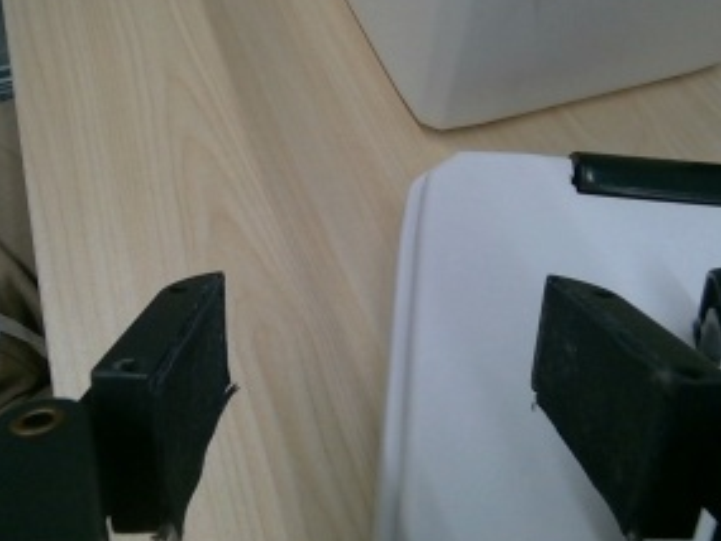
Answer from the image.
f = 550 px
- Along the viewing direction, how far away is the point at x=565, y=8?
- Roughly 0.197m.
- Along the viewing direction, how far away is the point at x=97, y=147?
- Roughly 0.230m.
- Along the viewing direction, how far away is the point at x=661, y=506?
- Roughly 0.074m.
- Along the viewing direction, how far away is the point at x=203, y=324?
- Roughly 0.086m.
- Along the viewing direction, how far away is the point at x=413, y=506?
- Roughly 0.143m.
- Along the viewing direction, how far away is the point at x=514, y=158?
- Roughly 0.201m.
